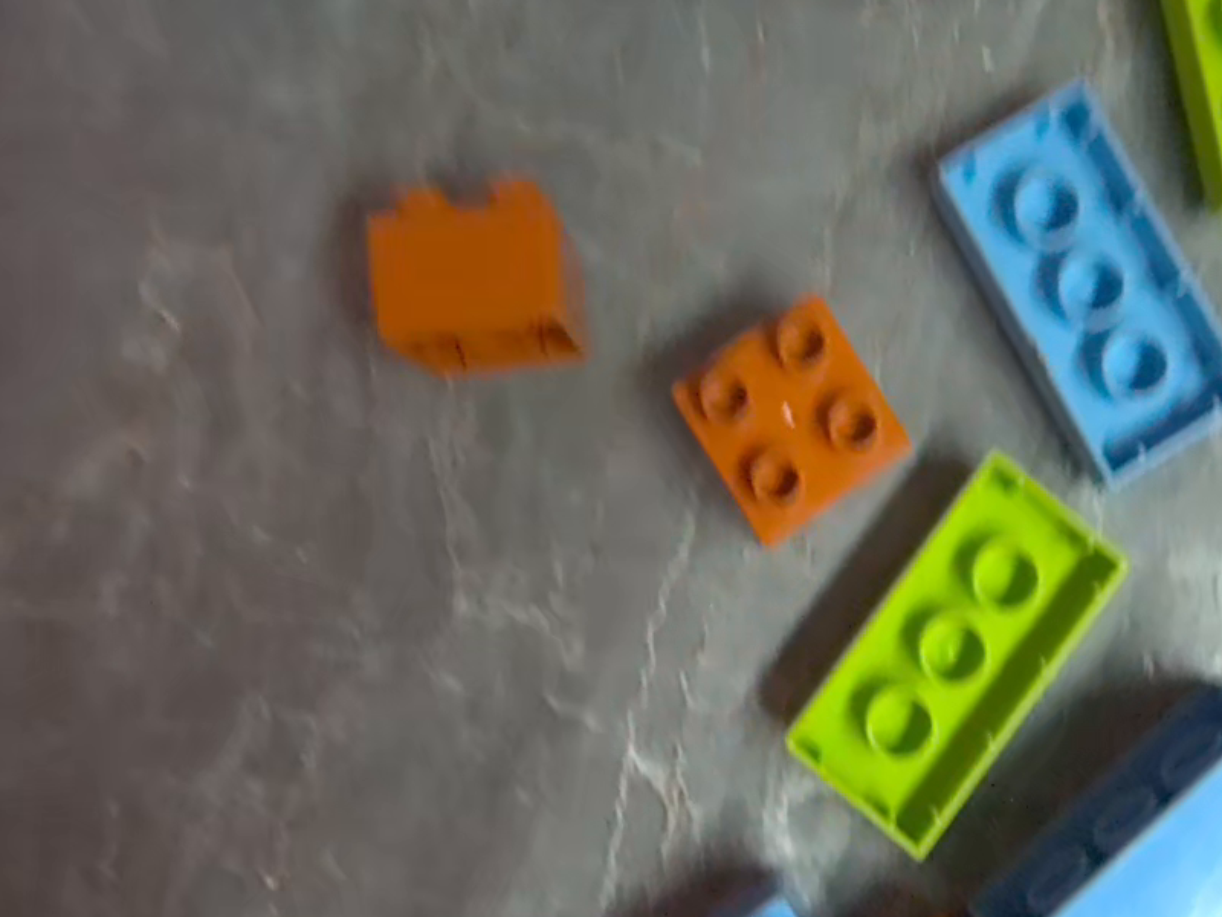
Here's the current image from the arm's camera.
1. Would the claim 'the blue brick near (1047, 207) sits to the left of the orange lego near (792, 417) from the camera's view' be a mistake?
yes
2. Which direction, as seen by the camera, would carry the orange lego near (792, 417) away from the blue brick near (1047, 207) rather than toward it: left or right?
left
